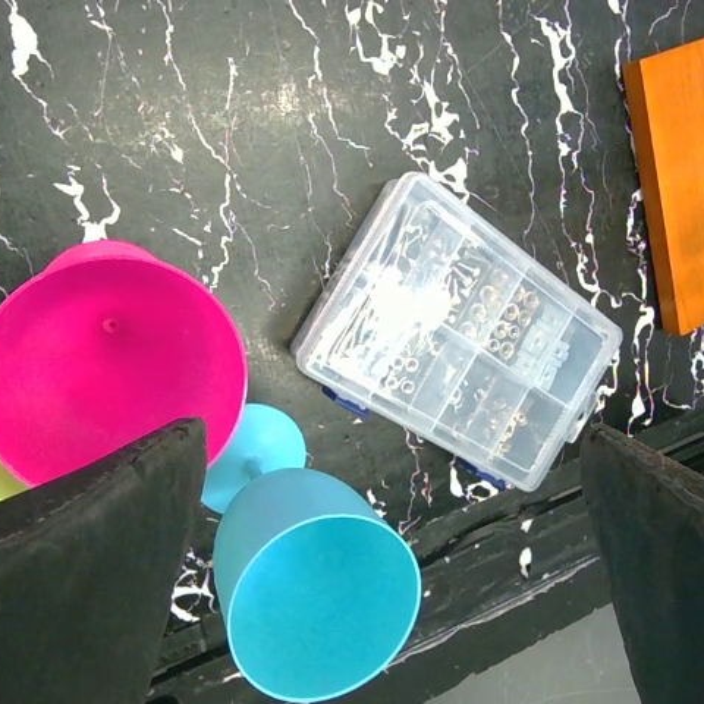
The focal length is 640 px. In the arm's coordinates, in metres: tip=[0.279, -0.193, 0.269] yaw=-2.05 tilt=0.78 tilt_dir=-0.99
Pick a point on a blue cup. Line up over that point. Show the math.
Blue cup: pixel (314, 565)
Where the gripper would land: (210, 305)
Gap right in the picture ≈ 0.026 m
Gap up in the picture ≈ -0.119 m
Picture right, in the arm's axes = (cos(yaw), sin(yaw)) = (cos(-2.05), sin(-2.05)) = (-0.461, -0.887)
Picture up, in the arm's axes = (-sin(yaw), cos(yaw)) = (0.887, -0.461)
Move = gap right × picture right + gap up × picture up = 0.026 × (-0.461, -0.887) + (-0.119) × (0.887, -0.461) = (-0.118, 0.032) m
Target = tip + move = (0.279, -0.193) + (-0.118, 0.032) = (0.161, -0.161) m
Distance to move = √((-0.118)² + 0.032²) = 0.122 m
Lined up to begin with (within 0.02 m)? 0.122 ≥ 0.02, so no
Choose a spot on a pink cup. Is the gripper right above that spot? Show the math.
Pink cup: pixel (107, 358)
Where the gripper would land: (210, 305)
Gap right in the picture ≈ -0.057 m
Gap up in the picture ≈ -0.013 m
Picture right, in the arm's axes = (cos(yaw), sin(yaw)) = (cos(-2.05), sin(-2.05)) = (-0.461, -0.887)
Picture up, in the arm's axes = (-sin(yaw), cos(yaw)) = (0.887, -0.461)
Move = gap right × picture right + gap up × picture up = -0.057 × (-0.461, -0.887) + (-0.013) × (0.887, -0.461) = (0.015, 0.057) m
Target = tip + move = (0.279, -0.193) + (0.015, 0.057) = (0.294, -0.136) m
Distance to move = √(0.015² + 0.057²) = 0.059 m
Lined up (within 0.02 m)? 0.059 ≥ 0.02, so no
